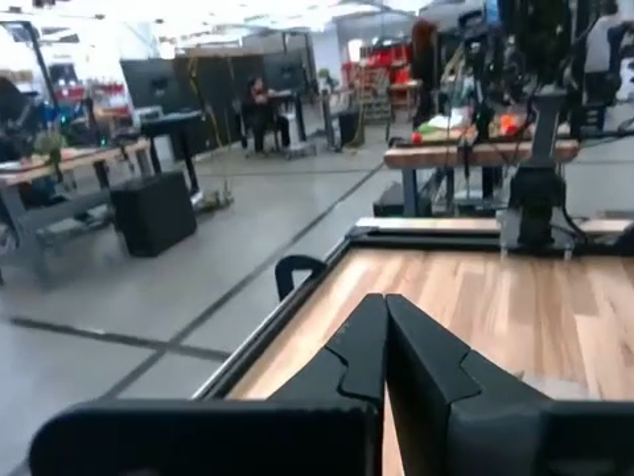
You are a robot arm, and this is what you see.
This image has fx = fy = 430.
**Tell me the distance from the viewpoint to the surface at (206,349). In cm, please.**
230.6 cm

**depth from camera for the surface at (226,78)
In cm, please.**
546.8 cm

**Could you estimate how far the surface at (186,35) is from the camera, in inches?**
201.9 in

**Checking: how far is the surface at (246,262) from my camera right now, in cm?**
335.1 cm

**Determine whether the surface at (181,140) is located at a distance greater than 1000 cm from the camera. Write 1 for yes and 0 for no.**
0

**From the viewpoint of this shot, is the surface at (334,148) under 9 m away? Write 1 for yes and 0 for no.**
1

